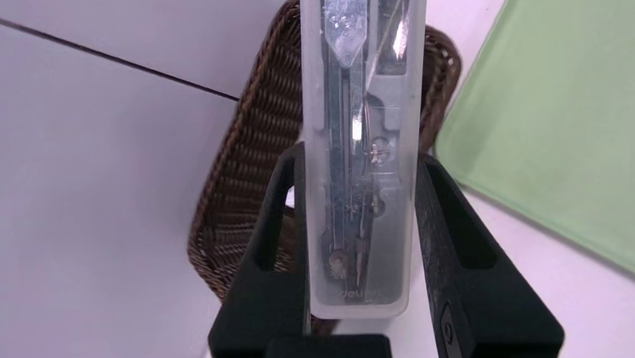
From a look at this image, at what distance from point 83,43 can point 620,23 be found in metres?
0.399

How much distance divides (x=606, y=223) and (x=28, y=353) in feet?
1.662

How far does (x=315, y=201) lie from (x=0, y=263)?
29.8cm

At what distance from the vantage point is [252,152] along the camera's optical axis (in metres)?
0.391

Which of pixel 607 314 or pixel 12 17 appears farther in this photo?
pixel 607 314

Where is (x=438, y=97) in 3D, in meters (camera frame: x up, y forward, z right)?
(0.057, 0.253, 0.086)

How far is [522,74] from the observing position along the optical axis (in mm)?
303

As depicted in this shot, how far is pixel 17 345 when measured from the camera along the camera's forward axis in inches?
13.32

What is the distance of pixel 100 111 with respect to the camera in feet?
0.958

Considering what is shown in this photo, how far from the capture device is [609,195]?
0.257 m

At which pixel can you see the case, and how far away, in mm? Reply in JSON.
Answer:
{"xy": [361, 107], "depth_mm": 131}

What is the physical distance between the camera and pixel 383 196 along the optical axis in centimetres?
14.0

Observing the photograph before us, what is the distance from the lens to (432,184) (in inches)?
4.98

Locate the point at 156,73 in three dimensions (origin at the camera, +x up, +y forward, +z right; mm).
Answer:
(89, 309, -135)

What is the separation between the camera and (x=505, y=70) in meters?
0.312

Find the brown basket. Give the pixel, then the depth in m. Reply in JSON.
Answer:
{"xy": [242, 152], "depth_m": 0.383}

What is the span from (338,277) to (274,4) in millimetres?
298

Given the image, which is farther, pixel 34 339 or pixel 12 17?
pixel 34 339
